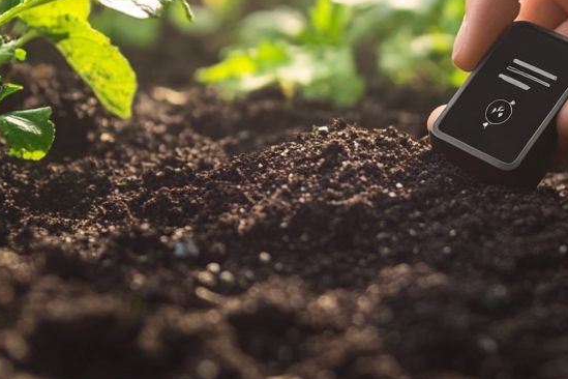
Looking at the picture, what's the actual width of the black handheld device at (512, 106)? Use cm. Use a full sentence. The true width of the black handheld device at (512, 106) is 3.6 cm.
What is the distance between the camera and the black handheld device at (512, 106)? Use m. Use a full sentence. The black handheld device at (512, 106) lies at roughly 0.473 m from the camera.
